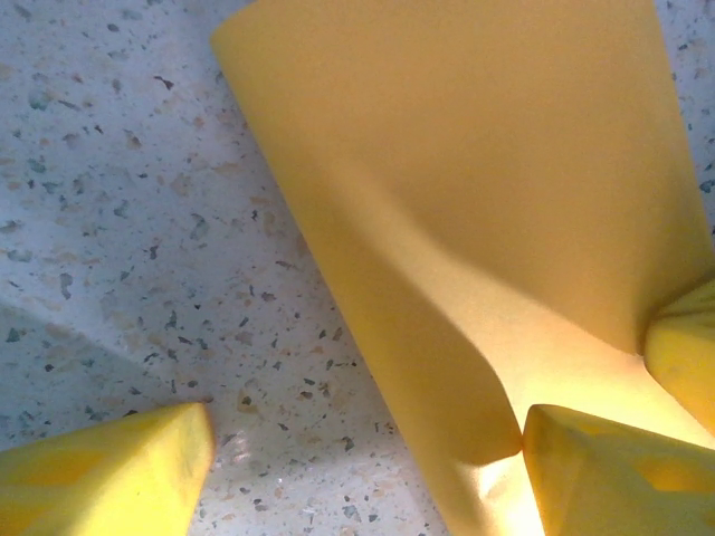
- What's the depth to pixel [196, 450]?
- Roughly 0.090 meters.
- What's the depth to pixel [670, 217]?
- Roughly 0.107 meters.
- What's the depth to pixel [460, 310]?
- Roughly 0.097 meters.
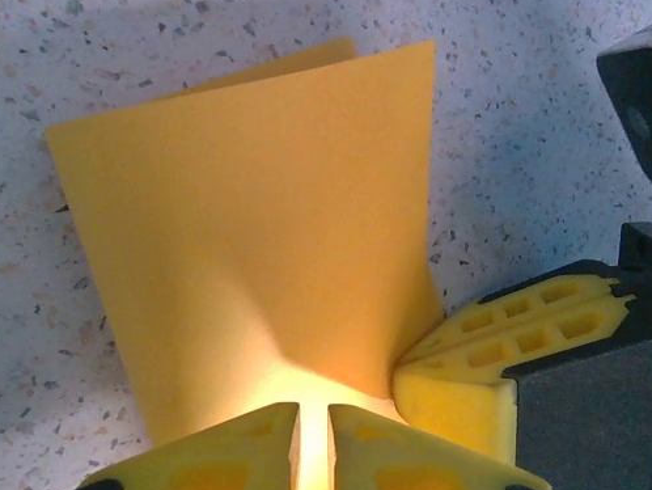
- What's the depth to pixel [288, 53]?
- Roughly 0.134 meters.
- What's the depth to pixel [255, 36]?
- Roughly 0.130 meters.
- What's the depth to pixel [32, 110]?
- Roughly 0.106 meters.
